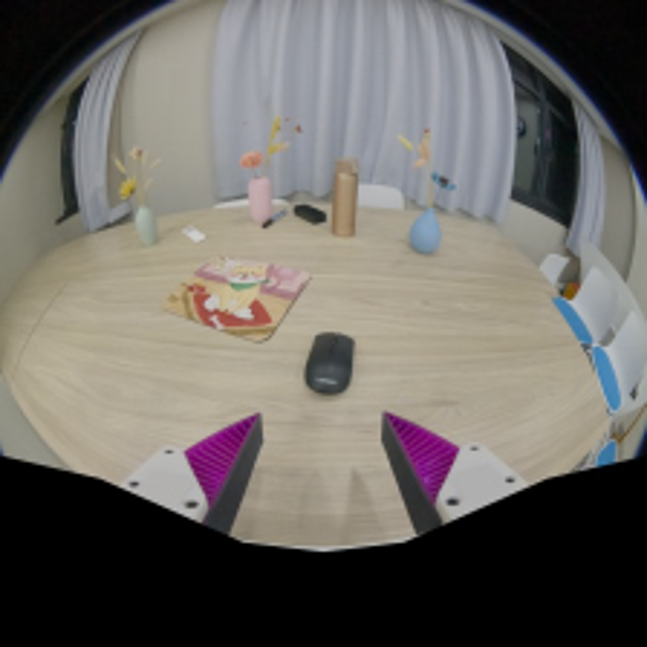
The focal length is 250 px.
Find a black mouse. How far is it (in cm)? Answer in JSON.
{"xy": [327, 368], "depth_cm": 30.9}
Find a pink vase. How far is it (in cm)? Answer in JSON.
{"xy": [258, 189], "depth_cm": 64.0}
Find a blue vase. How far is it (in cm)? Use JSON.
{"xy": [426, 235], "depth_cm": 56.9}
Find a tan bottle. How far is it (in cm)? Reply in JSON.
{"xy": [345, 194], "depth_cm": 58.1}
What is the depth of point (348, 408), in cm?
30.4
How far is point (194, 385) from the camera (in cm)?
31.2
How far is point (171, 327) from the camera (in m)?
0.389
